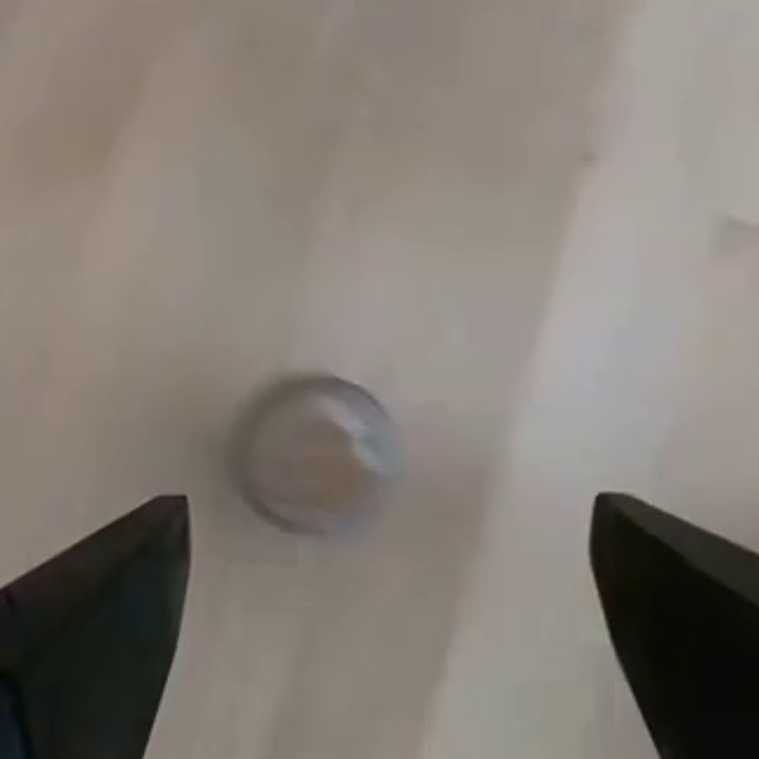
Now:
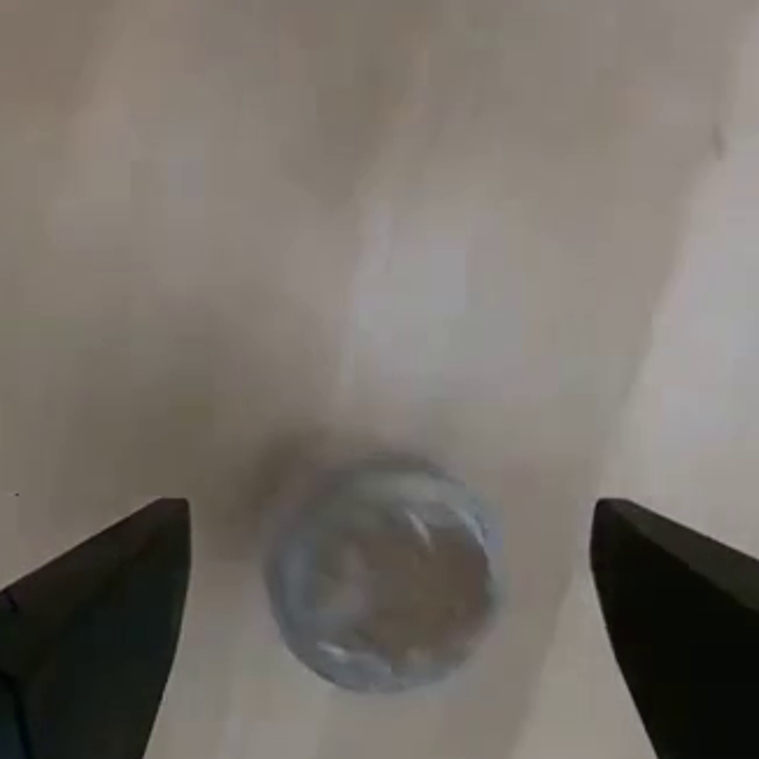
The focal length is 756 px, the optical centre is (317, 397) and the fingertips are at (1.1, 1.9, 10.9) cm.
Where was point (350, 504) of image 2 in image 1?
[296, 408]
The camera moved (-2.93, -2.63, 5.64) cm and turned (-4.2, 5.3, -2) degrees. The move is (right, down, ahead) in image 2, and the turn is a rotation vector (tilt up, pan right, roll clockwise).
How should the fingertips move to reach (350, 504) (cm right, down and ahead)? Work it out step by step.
Same point in image 1: (296, 408)
Lens distortion: small
Corrected for the turn = (296, 408) rotated by (4.2, -5.3, 2) degrees = (226, 350)
Shift in y = 350 - 504 = -154 px
Pixels from centre = 350 - 397 = -47 px
Depth = (focal length · move down - pixels from centre · move ahead) / shift = (756 · (-2.63) - (-47) · 5.64) / (-154) = (-1988.28 - (-265.08)) / (-154) = -1723.2 / (-154) = 11.2 cm
Right of the camera = (x - centre x) · depth / focal length = (350 - 317) · 11.2 / 756 = 0.5 cm
Down from the camera = (y - centre y) · depth / focal length = (504 - 397) · 11.2 / 756 = 1.6 cm
Offset = (right, down, depth) - fingertips = (0.5, 1.6, 11.2) - (1.1, 1.9, 10.9) = (-0.6, -0.3, 0.3) cm
Between the fingers? yes
